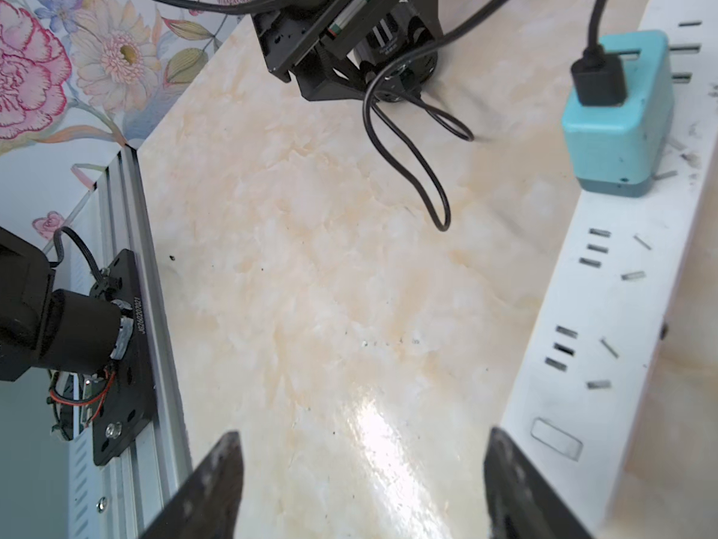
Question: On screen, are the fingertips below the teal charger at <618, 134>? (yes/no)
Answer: Yes.

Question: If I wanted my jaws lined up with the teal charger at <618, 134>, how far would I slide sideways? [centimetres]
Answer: To line the gripper up with the teal charger at <618, 134>, it needs to move 8.6 cm to the right.

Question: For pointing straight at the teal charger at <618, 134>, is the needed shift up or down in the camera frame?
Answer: Seen from the hand camera, aiming at the teal charger at <618, 134> calls for a shift up.

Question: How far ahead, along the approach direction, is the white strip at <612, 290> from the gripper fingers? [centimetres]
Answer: The gripper's remaining advance to be level with the white strip at <612, 290> is 6.9 cm.

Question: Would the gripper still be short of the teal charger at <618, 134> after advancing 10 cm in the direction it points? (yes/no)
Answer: No

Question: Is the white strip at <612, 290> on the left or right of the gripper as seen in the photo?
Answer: To reach the white strip at <612, 290>, the hand has to go right.

